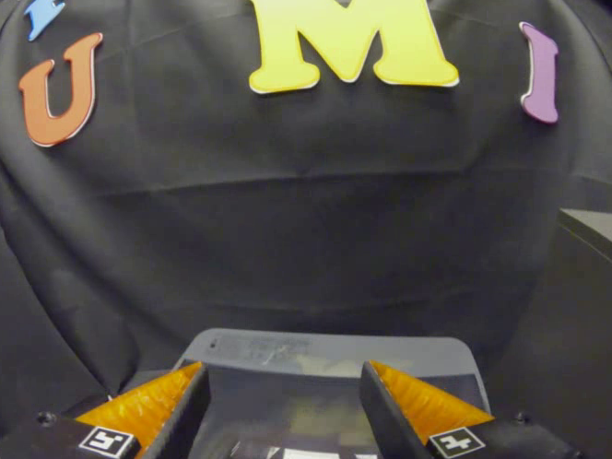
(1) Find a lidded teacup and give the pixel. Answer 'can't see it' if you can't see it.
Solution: can't see it
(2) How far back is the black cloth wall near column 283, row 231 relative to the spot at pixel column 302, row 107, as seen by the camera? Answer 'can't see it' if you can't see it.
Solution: about 11.0 centimeters
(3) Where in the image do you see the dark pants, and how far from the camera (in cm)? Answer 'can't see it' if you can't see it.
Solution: can't see it
